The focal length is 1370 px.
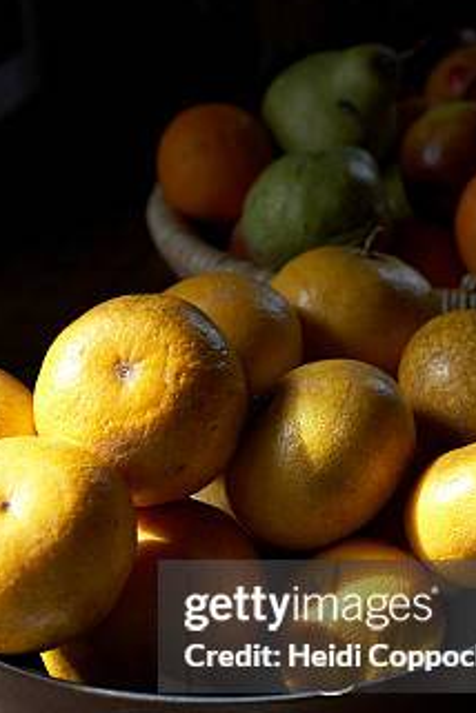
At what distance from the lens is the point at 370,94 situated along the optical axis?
102 cm

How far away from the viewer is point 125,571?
0.51 meters

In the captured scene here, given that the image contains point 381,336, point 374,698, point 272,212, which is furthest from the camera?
point 272,212

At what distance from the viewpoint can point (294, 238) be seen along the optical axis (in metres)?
0.90

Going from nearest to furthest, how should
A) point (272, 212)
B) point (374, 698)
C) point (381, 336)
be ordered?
point (374, 698) → point (381, 336) → point (272, 212)

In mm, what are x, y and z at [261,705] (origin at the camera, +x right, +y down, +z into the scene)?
(8, 125, 489)

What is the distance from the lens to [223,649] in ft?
1.72

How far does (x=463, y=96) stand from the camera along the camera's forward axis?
108 centimetres

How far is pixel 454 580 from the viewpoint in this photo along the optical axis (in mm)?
532

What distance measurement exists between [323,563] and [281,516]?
25 mm

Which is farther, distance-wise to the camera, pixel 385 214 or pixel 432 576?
pixel 385 214

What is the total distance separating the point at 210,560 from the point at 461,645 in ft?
0.34

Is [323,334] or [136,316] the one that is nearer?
[136,316]

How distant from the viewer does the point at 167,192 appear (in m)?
1.03

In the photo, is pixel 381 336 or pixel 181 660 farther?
pixel 381 336

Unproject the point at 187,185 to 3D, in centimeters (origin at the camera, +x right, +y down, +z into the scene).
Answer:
(-4, -13, 101)

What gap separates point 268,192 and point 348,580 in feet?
1.47

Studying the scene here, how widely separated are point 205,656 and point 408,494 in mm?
110

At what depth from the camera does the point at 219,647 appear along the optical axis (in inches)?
20.7

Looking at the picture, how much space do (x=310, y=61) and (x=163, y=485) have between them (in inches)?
23.5

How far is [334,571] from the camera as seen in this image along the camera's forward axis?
541 millimetres

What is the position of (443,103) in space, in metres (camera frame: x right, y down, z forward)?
(0.16, -0.19, 1.05)

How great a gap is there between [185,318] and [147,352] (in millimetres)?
23
